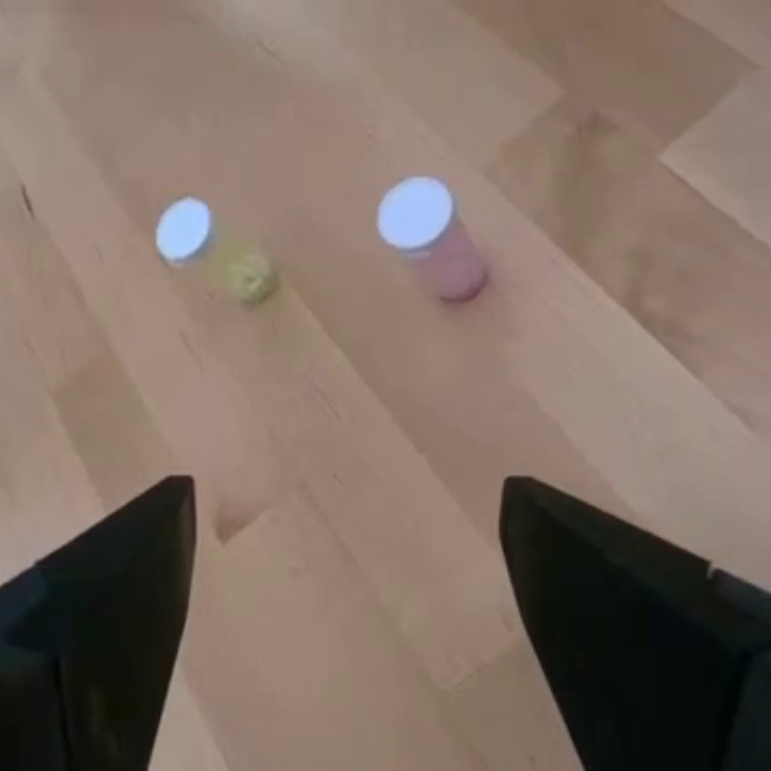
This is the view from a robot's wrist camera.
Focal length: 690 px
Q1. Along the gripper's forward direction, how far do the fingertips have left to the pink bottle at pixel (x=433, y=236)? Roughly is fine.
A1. Approx. 14cm

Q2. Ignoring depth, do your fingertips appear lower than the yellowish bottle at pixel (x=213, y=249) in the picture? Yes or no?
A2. Yes

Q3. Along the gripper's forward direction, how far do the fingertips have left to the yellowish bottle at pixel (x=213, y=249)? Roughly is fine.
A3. Approx. 19cm

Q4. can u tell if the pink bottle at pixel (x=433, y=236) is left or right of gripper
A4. Right

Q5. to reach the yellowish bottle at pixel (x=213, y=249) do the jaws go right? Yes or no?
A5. No

